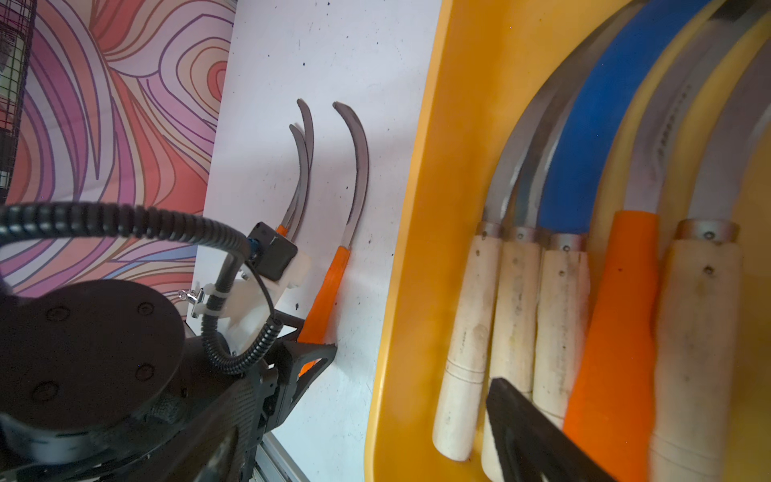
For alignment with the gripper, which side of the frame should the yellow tray at (502,44) be shifted toward?
Answer: left
Look at the blue blade: is the yellow tray at (502,44) to its left or its right in the photo?
Answer: left
Say right or left: where is the metal ferrule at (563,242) relative to the gripper jaws in the photo?
Answer: right
Would going 5 centimetres forward take the gripper's fingertips beyond the blue blade?
Answer: no
